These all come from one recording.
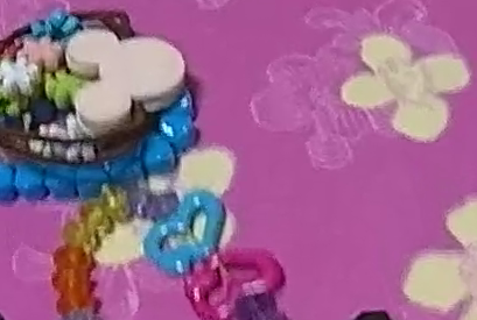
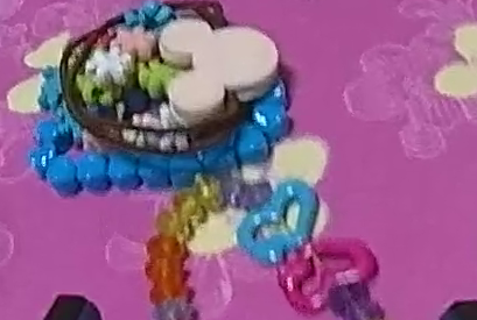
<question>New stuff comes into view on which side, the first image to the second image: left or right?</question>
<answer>left</answer>
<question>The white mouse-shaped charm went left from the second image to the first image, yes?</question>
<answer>yes</answer>
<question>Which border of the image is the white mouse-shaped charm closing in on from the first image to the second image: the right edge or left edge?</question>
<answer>right edge</answer>
